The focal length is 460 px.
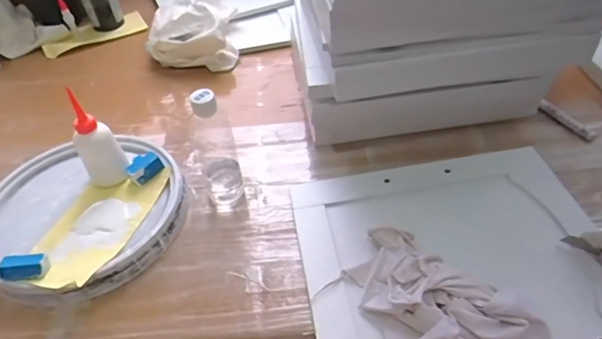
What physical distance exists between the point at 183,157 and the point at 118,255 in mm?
221

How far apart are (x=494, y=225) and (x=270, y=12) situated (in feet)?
2.447

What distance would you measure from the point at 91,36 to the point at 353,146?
0.746 metres

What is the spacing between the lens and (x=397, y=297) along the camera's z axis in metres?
0.515

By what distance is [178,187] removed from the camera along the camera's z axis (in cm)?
69.3

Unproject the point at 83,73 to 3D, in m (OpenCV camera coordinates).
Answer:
(-0.489, -0.216, 1.032)

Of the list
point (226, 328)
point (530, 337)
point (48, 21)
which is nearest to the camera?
point (530, 337)

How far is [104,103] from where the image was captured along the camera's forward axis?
0.927 meters

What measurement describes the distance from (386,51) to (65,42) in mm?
828

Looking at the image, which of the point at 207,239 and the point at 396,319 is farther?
the point at 207,239

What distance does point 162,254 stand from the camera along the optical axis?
63.7 centimetres

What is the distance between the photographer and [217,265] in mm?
624

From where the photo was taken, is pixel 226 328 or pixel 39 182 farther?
pixel 39 182

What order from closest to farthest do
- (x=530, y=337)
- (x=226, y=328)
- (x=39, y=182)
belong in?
1. (x=530, y=337)
2. (x=226, y=328)
3. (x=39, y=182)

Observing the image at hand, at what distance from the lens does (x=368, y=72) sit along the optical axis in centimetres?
65.3

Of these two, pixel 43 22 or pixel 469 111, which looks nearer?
pixel 469 111

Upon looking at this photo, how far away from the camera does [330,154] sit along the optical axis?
29.76 inches

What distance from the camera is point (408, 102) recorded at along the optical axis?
28.36 inches

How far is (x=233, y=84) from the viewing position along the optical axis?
967mm

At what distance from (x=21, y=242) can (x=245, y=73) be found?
521mm

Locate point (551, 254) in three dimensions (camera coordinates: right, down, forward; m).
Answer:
(0.319, 0.109, 0.586)

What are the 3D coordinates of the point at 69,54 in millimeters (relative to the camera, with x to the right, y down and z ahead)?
(-542, -269, 1077)

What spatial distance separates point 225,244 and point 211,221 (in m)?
0.050
